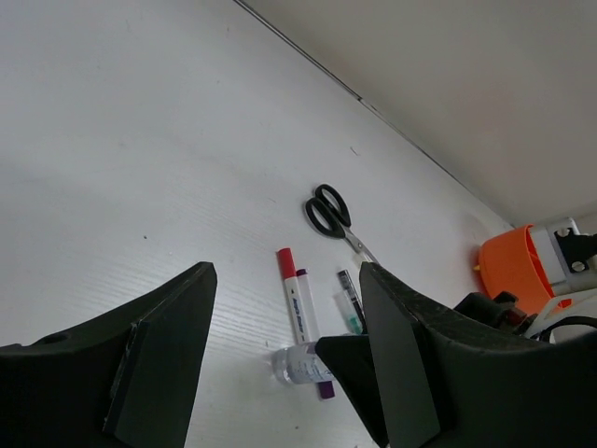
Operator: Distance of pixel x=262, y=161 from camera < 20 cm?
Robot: No
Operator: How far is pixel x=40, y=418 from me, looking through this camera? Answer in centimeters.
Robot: 5.6
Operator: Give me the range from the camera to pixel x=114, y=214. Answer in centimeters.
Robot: 27.5
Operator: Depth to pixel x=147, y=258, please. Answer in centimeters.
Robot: 27.9
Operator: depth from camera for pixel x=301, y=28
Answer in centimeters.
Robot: 54.8
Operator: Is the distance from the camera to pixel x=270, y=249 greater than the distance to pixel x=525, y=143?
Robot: No
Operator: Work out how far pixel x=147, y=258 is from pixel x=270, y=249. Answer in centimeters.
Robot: 11.9
